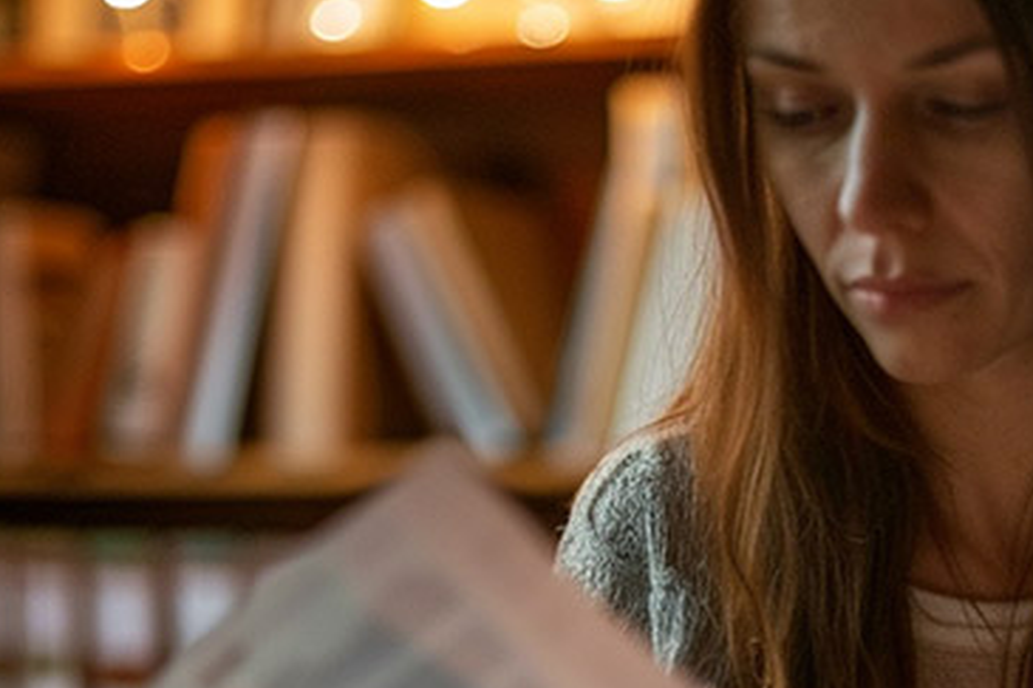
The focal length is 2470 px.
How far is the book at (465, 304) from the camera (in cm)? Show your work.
Opposite edges: (399, 187), (510, 462)
True size ≈ 27.9 cm
Size in pixels = √((510 - 399)² + (462 - 187)²) = 297 px
Distance = focal length × true size / size in pixels = 2470 × 27.9 / 297 = 232.0 cm
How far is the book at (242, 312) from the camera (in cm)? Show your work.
Opposite edges: (277, 111), (198, 469)
True size ≈ 35.5 cm
Size in pixels = √((277 - 198)² + (469 - 111)²) = 367 px
Distance = focal length × true size / size in pixels = 2470 × 35.5 / 367 = 238.9 cm
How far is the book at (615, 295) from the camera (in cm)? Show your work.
Opposite edges: (662, 73), (588, 464)
True size ≈ 36.2 cm
Size in pixels = √((662 - 588)² + (464 - 73)²) = 398 px
Distance = focal length × true size / size in pixels = 2470 × 36.2 / 398 = 224.7 cm
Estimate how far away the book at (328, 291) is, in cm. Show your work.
Opposite edges: (369, 116), (303, 471)
True size ≈ 34.5 cm
Size in pixels = √((369 - 303)² + (471 - 116)²) = 361 px
Distance = focal length × true size / size in pixels = 2470 × 34.5 / 361 = 236.1 cm
